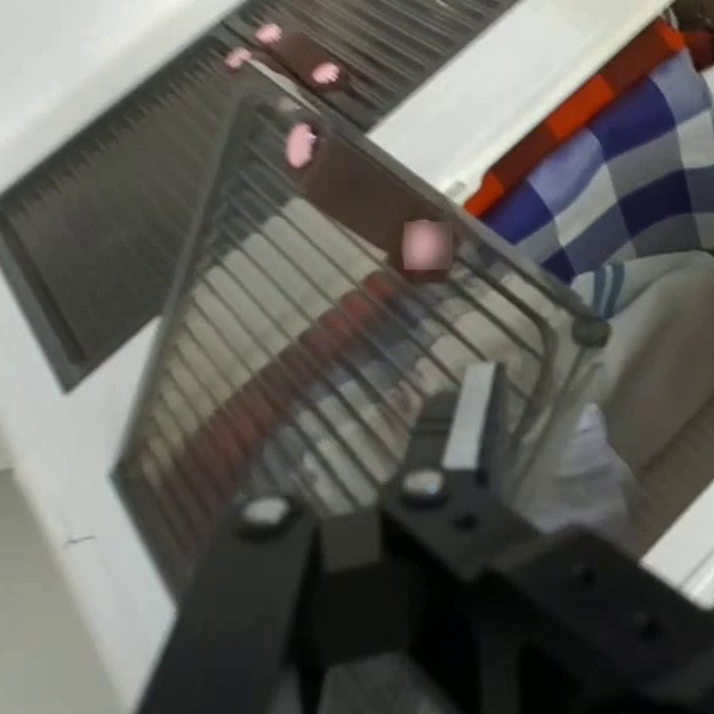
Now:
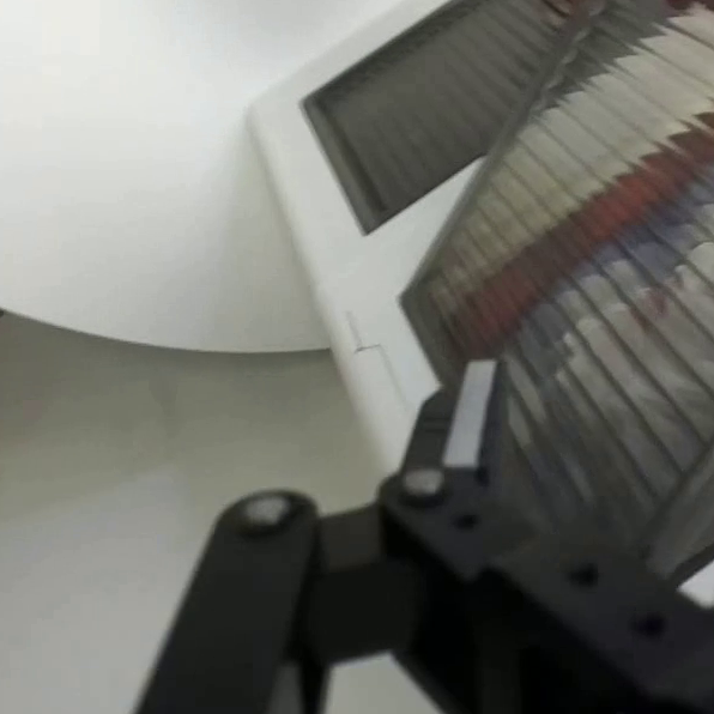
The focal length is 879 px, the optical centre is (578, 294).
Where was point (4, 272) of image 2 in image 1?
out of view
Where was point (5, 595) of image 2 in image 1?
out of view
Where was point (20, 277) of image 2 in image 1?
out of view
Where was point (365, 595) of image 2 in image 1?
on the gripper
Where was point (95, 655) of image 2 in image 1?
out of view
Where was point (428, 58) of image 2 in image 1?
[118, 160]
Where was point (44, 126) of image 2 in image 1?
out of view
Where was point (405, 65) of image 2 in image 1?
[93, 167]
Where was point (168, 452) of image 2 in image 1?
out of view
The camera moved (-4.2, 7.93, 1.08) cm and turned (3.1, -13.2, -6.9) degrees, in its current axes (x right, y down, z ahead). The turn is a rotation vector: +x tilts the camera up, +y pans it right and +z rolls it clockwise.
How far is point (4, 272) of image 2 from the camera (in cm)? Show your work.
In image 1: out of view, so can't triangulate
Estimated depth ≈ 63.4 cm
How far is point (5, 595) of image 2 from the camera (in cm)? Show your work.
In image 1: out of view, so can't triangulate
Estimated depth ≈ 87.4 cm
